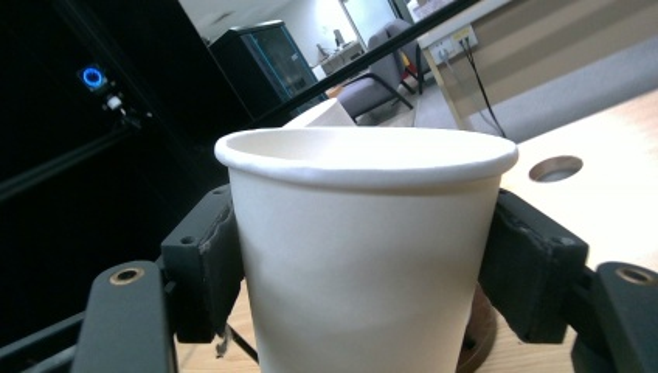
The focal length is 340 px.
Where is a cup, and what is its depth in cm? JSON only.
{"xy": [363, 202], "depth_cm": 5.7}
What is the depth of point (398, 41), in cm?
100.4
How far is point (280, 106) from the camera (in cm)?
127.1
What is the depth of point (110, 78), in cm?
127.6
